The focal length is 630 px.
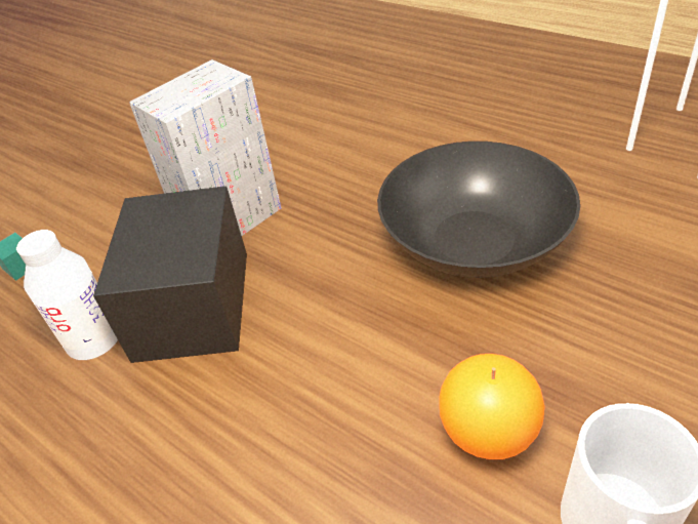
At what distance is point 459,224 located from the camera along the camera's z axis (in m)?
0.642

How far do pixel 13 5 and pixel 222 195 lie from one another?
98.2cm

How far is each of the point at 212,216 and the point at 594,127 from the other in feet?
1.530

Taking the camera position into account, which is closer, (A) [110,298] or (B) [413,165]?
(A) [110,298]

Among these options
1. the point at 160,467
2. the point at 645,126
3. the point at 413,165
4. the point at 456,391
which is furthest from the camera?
the point at 645,126

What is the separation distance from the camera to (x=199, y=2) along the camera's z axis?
1.153 metres

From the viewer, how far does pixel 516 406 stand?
1.389ft

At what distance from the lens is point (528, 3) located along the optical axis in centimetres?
260.1

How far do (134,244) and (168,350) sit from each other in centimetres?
9.6

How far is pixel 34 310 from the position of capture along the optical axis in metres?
0.623

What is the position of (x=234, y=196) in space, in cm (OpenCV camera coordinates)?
(-11.6, -6.6, 63.6)

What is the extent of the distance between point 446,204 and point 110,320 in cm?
34.7

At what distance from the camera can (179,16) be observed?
1.114 metres

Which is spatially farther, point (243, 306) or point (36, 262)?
point (243, 306)

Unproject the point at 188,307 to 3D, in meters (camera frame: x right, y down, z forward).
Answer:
(-0.131, 0.037, 0.516)

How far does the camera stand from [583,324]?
21.34 inches

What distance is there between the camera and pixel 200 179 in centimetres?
59.5
